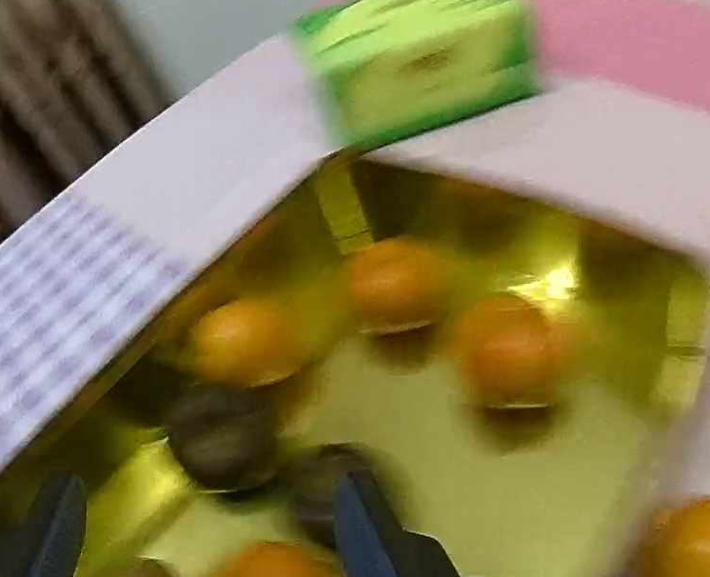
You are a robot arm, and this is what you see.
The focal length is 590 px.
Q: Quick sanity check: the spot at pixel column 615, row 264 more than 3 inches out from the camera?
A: Yes
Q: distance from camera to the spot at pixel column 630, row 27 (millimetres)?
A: 359 millimetres, roughly.
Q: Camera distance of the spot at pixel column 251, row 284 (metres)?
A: 0.244 metres, roughly.
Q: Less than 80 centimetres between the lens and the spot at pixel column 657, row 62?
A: Yes
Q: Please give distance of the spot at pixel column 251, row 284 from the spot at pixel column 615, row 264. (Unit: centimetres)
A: approx 14.5 centimetres
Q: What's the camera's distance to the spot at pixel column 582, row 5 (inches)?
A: Roughly 15.7 inches.
